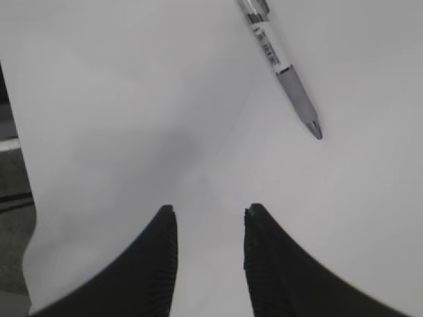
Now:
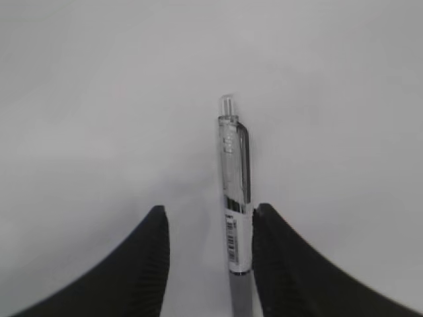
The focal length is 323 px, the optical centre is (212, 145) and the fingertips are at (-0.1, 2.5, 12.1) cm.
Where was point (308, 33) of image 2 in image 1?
out of view
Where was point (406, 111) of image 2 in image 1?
out of view
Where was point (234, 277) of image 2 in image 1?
[281, 76]
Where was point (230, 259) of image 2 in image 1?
[272, 63]
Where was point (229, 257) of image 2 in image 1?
[270, 62]
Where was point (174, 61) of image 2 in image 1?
out of view
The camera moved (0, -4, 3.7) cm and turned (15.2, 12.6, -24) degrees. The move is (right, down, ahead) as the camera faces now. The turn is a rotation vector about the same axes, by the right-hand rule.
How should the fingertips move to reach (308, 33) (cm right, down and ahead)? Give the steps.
In image 1: out of view, so can't triangulate
Estimated depth ~ 18.4 cm
Right of the camera = (x - centre x) * depth / focal length = (308 - 212) * 18.4 / 323 = 5.5 cm
Down from the camera = (y - centre y) * depth / focal length = (33 - 145) * 18.4 / 323 = -6.4 cm
Offset = (right, down, depth) - fingertips = (5.5, -6.4, 18.4) - (-0.1, 2.5, 12.1) = (5.6, -8.9, 6.3) cm
Between the fingers? no
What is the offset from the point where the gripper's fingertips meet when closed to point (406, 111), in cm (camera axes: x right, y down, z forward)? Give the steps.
In image 1: out of view, so can't triangulate
Estimated depth ~ 18.8 cm
Right of the camera ~ 11.1 cm
Down from the camera ~ -2.0 cm
Offset = (right, down, depth) - fingertips = (11.1, -2.0, 18.8) - (-0.1, 2.5, 12.1) = (11.2, -4.5, 6.7) cm
Between the fingers? no
